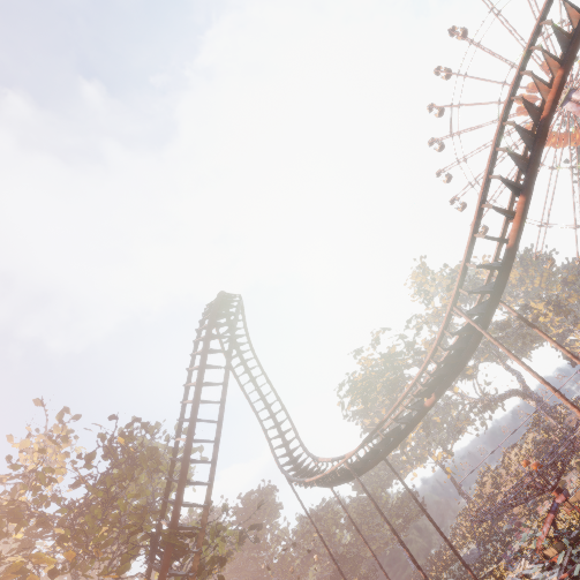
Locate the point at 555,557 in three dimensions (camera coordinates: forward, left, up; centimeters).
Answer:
(1811, -1339, -1341)

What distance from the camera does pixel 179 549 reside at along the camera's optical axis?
1724 centimetres

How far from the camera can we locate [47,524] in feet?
64.2

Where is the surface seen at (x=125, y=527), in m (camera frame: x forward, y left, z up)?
(15.50, 6.37, -9.26)

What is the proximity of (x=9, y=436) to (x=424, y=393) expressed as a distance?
23.8m

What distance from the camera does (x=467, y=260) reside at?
11724 millimetres

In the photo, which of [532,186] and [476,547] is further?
[476,547]

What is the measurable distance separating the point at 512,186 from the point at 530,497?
18099mm

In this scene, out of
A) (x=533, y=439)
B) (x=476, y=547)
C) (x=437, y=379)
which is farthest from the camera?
(x=533, y=439)

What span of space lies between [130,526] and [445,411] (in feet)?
238

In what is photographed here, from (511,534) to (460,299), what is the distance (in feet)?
116

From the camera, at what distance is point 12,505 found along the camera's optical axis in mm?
18552

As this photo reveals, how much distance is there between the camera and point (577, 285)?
69.8 m

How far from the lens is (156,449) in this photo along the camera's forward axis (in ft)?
72.2

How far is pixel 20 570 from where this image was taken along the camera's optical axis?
52.9 feet

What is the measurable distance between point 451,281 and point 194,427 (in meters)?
58.2

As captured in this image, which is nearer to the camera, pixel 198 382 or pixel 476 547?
pixel 198 382

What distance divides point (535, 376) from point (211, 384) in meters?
14.6

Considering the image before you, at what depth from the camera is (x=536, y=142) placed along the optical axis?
36.9 feet

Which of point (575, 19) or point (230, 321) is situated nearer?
point (575, 19)

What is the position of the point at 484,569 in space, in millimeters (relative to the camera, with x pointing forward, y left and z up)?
(32292, -17295, -24498)

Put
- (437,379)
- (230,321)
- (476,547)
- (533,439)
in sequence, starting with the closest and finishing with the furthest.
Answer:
(437,379) < (230,321) < (476,547) < (533,439)

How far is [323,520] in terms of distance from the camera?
7625 centimetres
